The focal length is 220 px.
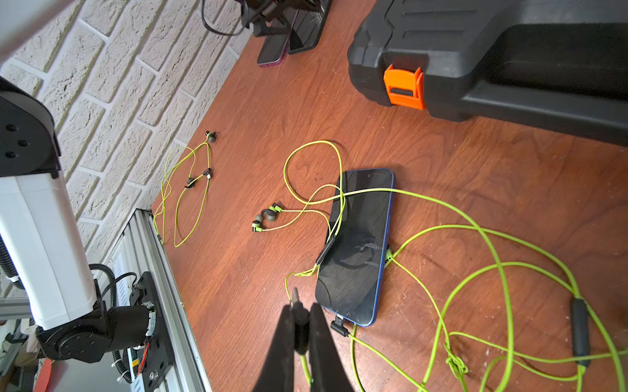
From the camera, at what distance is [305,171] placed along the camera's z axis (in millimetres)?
306

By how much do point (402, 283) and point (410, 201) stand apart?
7.4 cm

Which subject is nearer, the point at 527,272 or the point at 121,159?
the point at 527,272

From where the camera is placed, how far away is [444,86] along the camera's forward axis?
18.0cm

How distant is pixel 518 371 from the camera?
5.99 inches

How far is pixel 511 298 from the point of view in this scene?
0.537 ft

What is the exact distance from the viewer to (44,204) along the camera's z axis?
0.799ft

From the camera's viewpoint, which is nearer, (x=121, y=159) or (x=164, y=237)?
(x=164, y=237)

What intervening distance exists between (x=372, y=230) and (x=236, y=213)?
0.231 metres

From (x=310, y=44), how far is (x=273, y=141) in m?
0.164

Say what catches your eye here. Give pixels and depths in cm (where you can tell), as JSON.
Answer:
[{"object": "blue-edged phone", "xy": [360, 244], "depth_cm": 22.2}, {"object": "yellow-green earphone cord", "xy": [306, 369]}]

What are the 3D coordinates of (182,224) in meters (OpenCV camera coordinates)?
(-0.245, 0.062, 0.448)

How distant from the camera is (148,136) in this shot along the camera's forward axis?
1.754 ft

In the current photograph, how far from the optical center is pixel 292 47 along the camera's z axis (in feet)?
1.298

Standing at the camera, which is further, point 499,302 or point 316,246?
point 316,246

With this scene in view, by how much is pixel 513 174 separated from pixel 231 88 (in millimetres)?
502

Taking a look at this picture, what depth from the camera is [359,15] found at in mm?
332

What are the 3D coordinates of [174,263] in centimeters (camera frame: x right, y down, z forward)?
(-24.8, 12.7, 42.6)
